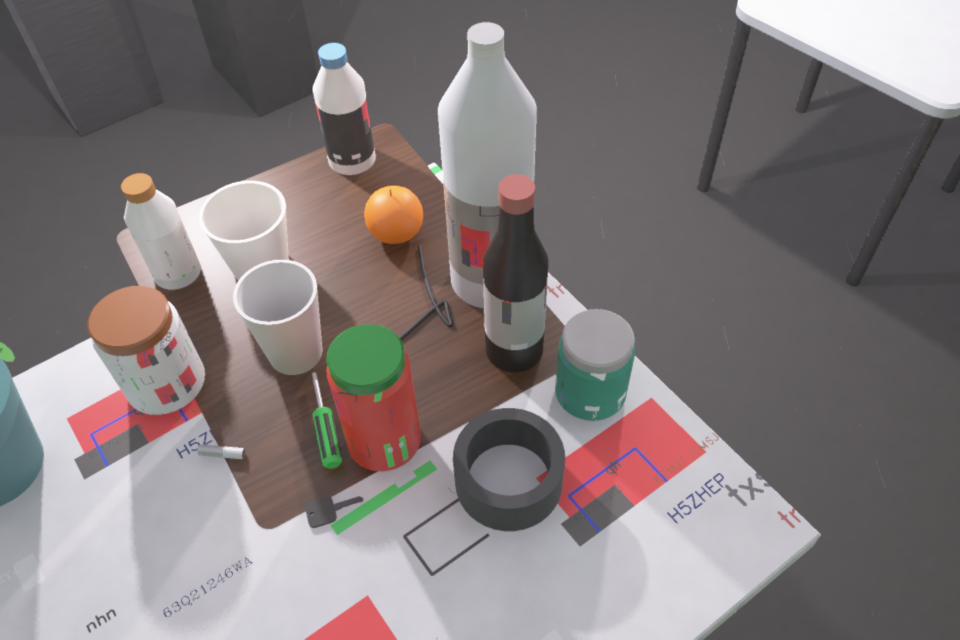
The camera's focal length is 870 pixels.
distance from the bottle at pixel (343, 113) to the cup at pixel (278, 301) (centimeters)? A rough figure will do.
About 25 centimetres
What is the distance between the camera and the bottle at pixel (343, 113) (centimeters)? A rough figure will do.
About 99 centimetres
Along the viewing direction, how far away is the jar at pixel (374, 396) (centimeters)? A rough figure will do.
About 71 centimetres
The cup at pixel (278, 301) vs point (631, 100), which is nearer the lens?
The cup at pixel (278, 301)
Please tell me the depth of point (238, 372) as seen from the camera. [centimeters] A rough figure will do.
About 89 centimetres
